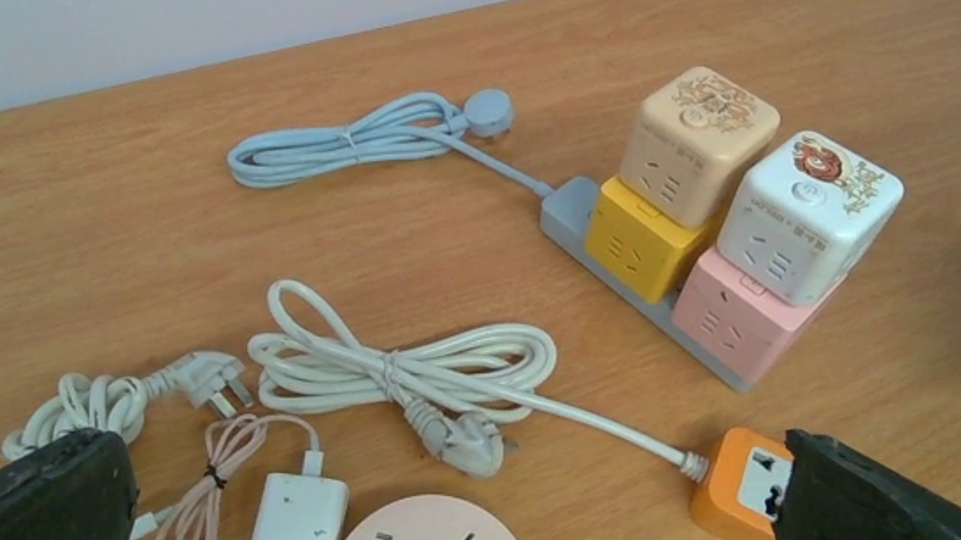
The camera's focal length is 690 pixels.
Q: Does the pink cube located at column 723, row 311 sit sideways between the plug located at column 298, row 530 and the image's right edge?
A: yes
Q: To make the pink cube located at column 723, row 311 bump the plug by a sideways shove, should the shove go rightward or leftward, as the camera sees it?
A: leftward
